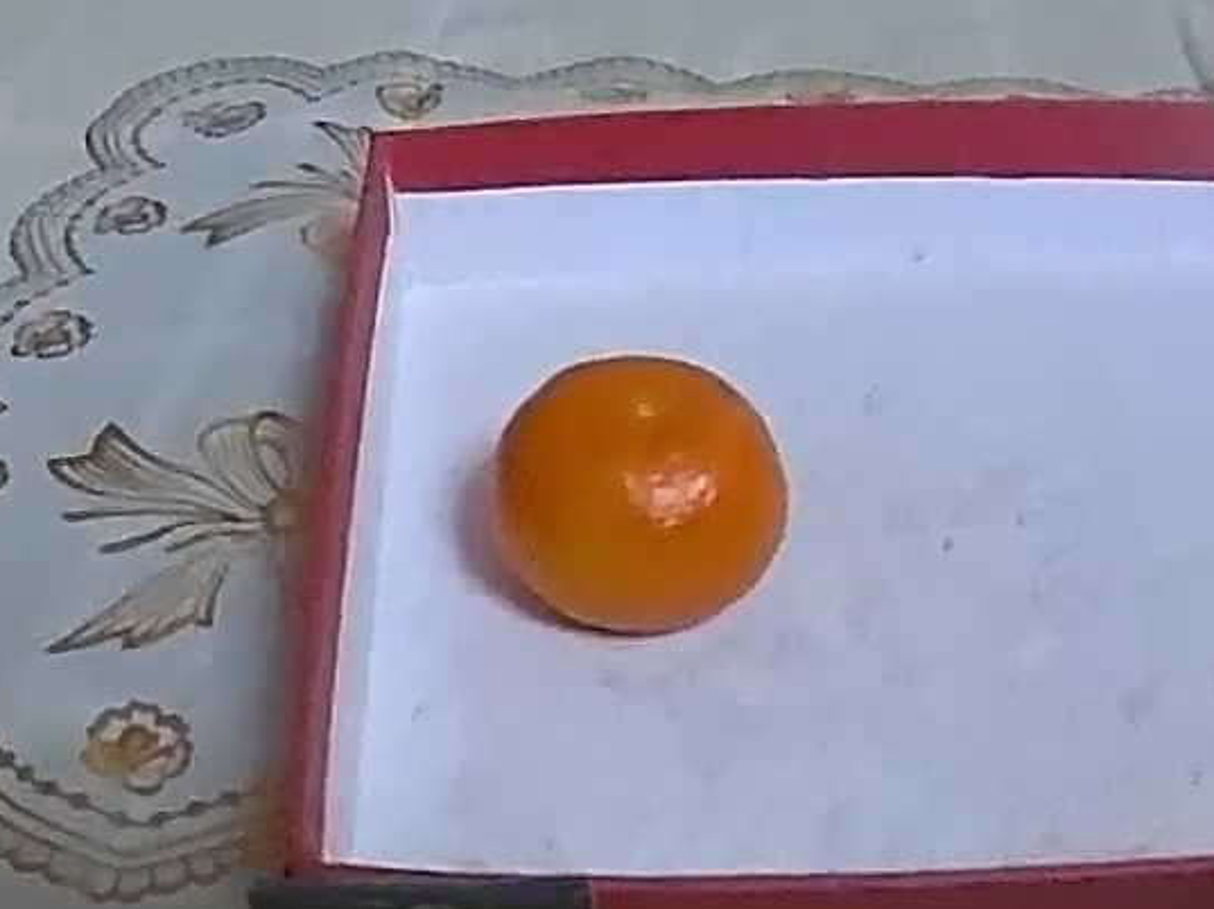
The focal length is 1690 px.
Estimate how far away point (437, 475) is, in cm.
29.2
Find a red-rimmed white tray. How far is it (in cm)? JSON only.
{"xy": [1156, 643], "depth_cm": 24.8}
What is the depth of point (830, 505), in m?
0.278
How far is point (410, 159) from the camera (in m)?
0.325
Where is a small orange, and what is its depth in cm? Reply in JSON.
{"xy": [640, 480], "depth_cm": 24.2}
